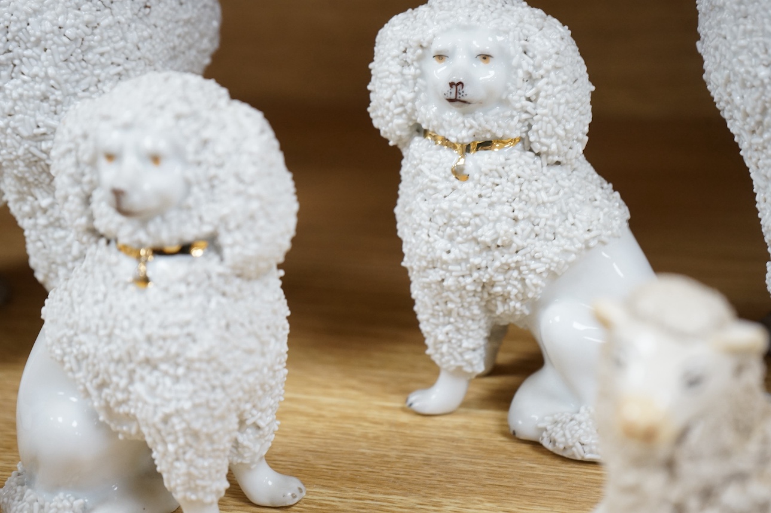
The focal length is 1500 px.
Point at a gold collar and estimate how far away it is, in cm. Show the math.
Position in the image: (469, 149)
Endpoints: (424, 136), (521, 139)
Apparent span = √((521 − 424)² + (139 − 136)²) = 97 px
True span ≈ 2.0 cm
Depth = focal length × true span / apparent span = 1500 × 2.0 / 97 = 30.9 cm
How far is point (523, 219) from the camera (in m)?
0.306
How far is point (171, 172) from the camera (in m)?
0.256
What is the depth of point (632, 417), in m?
0.226
